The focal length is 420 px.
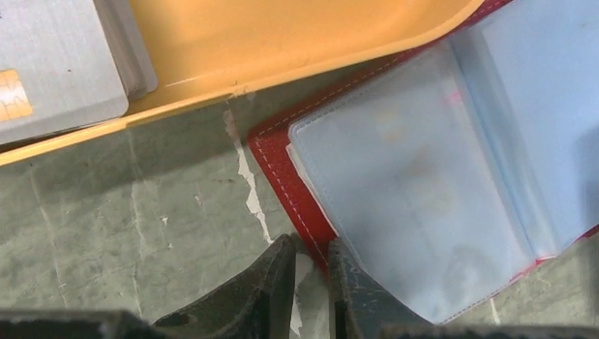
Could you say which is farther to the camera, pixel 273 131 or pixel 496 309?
pixel 496 309

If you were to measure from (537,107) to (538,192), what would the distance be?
0.102 ft

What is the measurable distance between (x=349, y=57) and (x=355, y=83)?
0.043 metres

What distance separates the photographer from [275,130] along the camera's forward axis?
0.143 metres

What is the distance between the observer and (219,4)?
0.134m

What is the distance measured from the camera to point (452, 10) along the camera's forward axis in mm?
107

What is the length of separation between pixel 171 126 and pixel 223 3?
42 mm

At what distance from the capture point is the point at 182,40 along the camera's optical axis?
13.4 centimetres

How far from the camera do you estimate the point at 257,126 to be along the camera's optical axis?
0.475 feet

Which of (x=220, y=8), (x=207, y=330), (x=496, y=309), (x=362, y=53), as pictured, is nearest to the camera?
(x=207, y=330)

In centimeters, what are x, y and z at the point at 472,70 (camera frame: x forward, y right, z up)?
(14.4, 6.1, 3.5)

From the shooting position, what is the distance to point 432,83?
0.144 m

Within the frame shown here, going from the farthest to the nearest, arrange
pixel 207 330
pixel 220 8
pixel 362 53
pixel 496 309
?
pixel 496 309, pixel 220 8, pixel 362 53, pixel 207 330

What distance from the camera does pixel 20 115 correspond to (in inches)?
4.20

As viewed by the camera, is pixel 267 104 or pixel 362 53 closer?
pixel 362 53

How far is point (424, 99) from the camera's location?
143mm

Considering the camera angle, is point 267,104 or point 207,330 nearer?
point 207,330

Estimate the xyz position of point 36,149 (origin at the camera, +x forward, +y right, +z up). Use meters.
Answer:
(0.097, -0.059, 0.004)

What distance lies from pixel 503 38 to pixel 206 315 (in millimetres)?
132

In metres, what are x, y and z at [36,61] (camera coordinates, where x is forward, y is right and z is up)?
(0.105, -0.063, 0.026)

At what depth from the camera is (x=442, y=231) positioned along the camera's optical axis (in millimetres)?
149

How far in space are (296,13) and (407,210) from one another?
7.6 centimetres

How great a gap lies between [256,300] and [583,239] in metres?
0.153
